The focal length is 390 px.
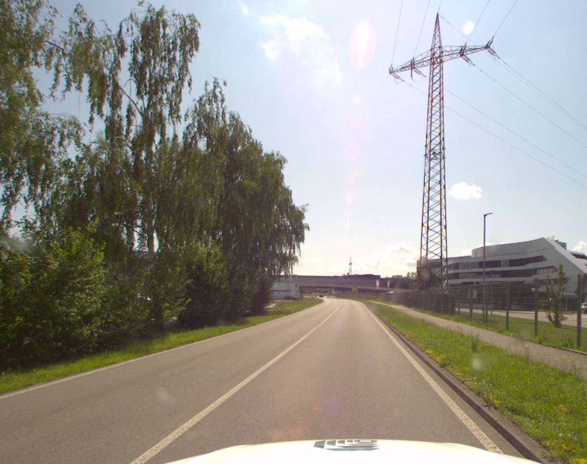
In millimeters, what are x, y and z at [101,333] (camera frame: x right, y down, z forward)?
(-5209, 2795, 11124)

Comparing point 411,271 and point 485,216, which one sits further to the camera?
point 411,271

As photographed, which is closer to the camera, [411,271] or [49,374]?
[49,374]

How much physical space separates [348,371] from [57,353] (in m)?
7.19

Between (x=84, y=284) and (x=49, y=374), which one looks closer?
(x=49, y=374)

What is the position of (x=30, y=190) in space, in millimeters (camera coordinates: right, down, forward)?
(-5988, -868, 10081)

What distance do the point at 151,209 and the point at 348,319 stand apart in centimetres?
1234

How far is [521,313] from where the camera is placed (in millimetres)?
12743

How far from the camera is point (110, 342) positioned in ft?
41.2

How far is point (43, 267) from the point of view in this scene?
10.4 metres

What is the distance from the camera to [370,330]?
1558cm

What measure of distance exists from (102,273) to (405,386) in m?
8.63

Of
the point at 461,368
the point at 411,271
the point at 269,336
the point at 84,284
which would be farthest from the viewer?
the point at 411,271

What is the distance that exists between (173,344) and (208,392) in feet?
21.3

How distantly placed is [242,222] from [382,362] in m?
23.0

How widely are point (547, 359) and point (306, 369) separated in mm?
4754

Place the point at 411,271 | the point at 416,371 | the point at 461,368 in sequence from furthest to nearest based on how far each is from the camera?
the point at 411,271 > the point at 416,371 > the point at 461,368

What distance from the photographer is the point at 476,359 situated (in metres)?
7.35

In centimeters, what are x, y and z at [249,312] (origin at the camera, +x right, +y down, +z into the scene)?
(-320, 605, 2949)

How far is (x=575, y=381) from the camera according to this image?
5.26 metres

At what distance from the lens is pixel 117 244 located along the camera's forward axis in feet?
50.5

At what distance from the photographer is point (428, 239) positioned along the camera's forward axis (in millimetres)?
59594

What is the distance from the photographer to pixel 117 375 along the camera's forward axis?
7.72 m
